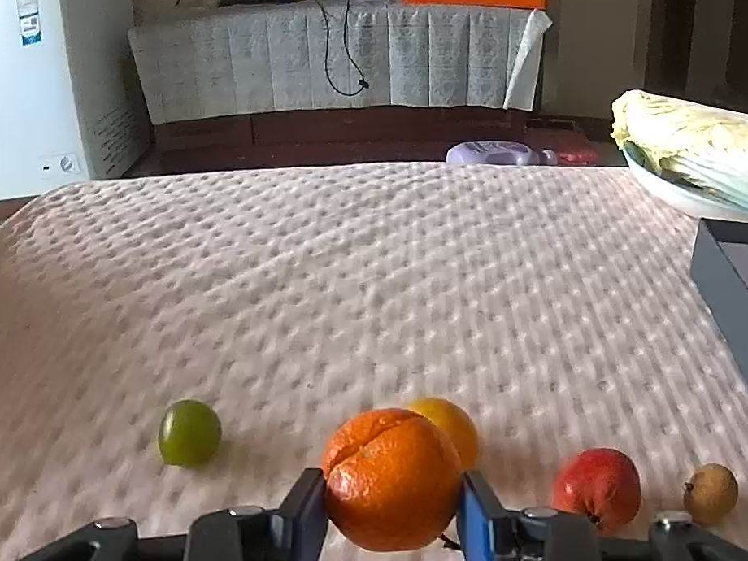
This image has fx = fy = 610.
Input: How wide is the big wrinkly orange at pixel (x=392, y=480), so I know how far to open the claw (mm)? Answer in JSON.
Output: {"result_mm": 33}
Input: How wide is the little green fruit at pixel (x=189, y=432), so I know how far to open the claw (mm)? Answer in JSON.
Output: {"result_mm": 28}
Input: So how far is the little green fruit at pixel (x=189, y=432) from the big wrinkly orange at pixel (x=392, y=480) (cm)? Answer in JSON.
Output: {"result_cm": 13.6}
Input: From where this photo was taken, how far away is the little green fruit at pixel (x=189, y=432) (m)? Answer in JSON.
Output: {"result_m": 0.247}
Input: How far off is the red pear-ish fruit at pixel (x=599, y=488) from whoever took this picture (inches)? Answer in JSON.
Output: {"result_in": 8.2}
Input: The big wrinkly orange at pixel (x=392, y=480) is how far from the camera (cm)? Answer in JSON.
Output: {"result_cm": 14.2}
